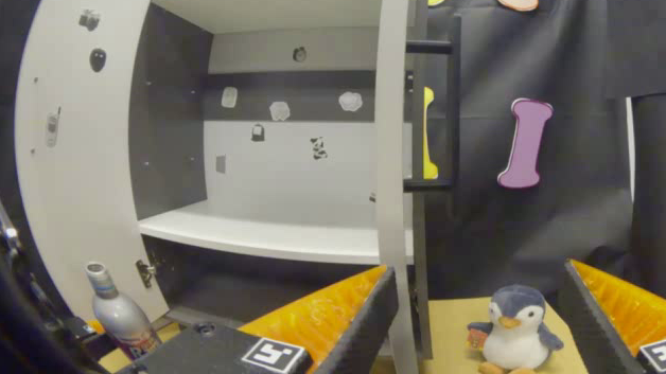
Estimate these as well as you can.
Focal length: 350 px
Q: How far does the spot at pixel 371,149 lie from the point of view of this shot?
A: About 25.8 in.
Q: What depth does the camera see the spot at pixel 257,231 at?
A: About 22.5 in.
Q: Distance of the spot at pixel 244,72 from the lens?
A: About 27.2 in.
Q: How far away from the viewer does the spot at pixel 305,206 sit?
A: About 28.0 in.
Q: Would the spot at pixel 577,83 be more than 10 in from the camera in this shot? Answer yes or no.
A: Yes.
